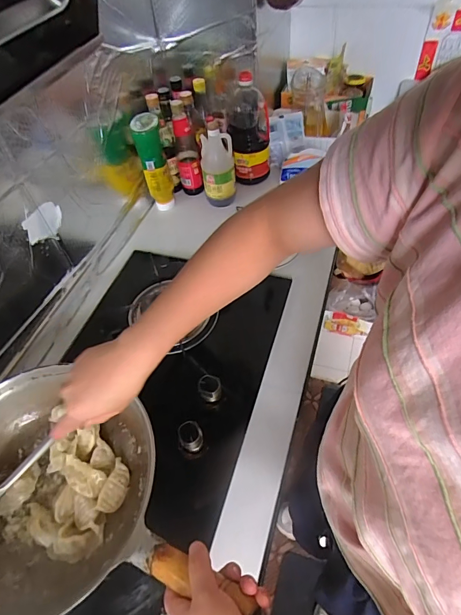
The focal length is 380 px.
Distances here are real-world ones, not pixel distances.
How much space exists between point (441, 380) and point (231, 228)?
0.266 metres

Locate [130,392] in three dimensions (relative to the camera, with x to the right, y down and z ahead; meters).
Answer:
(-0.108, 0.092, 0.416)

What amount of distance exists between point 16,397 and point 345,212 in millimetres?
549

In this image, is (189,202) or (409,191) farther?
(189,202)

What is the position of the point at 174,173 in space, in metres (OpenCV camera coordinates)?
(-0.154, -0.369, 1.056)

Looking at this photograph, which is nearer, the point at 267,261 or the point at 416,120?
the point at 416,120

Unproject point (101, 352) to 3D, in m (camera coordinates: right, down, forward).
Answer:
(-0.142, 0.049, 0.423)

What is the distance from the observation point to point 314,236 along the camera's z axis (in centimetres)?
37.5

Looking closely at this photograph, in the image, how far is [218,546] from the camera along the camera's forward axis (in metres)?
0.588

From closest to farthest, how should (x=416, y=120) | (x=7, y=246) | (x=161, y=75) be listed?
(x=416, y=120) < (x=7, y=246) < (x=161, y=75)

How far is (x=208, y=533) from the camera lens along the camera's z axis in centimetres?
84.6

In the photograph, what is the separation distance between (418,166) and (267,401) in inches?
21.09

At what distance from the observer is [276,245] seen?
415mm

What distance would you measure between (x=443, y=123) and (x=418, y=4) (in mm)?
1058

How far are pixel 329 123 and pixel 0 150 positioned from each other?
87.5 cm

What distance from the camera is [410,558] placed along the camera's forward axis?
0.808 feet

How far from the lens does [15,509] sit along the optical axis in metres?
0.548

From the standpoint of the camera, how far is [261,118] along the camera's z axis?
979 millimetres

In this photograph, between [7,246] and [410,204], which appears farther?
[7,246]

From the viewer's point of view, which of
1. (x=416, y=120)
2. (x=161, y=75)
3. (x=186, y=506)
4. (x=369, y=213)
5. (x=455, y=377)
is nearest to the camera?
(x=455, y=377)

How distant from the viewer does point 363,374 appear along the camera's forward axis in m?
0.282

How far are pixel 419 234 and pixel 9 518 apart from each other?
2.058 feet

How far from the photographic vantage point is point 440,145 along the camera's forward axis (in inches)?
9.17
